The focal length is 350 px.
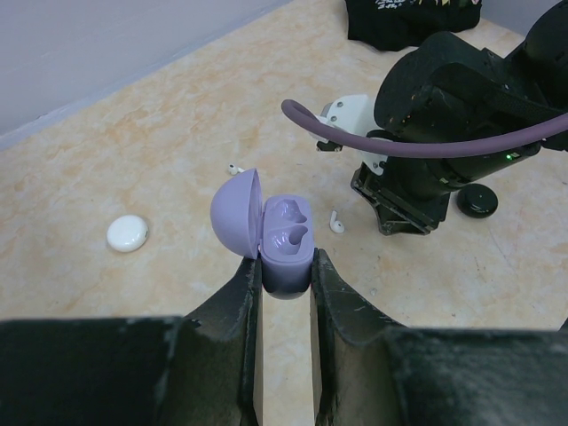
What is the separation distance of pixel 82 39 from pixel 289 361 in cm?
55.5

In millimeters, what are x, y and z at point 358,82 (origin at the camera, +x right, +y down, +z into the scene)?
(120, -225, 591)

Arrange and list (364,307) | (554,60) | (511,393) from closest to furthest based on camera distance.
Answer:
(511,393) < (364,307) < (554,60)

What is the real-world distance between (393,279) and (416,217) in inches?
3.69

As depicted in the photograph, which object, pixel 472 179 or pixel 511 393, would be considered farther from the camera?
pixel 472 179

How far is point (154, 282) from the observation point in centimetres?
41.1

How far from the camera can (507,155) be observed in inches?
9.66

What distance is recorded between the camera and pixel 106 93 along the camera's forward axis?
0.59m

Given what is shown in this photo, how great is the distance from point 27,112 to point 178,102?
0.23 m

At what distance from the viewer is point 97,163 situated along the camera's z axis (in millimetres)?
513

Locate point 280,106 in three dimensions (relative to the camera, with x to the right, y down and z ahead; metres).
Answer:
(-0.014, -0.175, 0.565)

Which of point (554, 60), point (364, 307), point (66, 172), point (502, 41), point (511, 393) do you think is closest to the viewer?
point (511, 393)

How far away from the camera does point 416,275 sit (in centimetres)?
40.6

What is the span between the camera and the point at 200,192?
0.48 m

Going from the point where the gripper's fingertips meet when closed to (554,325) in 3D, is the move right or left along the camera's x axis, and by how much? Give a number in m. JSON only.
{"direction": "right", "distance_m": 0.025}

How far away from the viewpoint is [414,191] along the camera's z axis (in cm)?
32.3

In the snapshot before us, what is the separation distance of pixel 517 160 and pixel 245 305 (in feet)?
0.81

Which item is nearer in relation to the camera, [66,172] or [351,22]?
[66,172]

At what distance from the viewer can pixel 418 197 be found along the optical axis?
328mm

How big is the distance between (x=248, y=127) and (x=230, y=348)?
0.50 meters

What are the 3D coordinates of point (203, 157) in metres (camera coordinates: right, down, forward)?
(-0.125, -0.083, 0.511)

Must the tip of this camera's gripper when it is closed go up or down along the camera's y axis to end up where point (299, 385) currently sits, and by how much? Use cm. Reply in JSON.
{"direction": "down", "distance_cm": 15.4}

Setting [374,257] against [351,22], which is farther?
[351,22]

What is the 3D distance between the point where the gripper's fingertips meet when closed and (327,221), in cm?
30.3

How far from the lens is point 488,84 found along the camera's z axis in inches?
8.40

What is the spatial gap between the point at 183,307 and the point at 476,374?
0.40 m

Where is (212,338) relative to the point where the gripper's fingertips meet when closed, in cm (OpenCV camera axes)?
(-1.3, 0.1, -9.5)
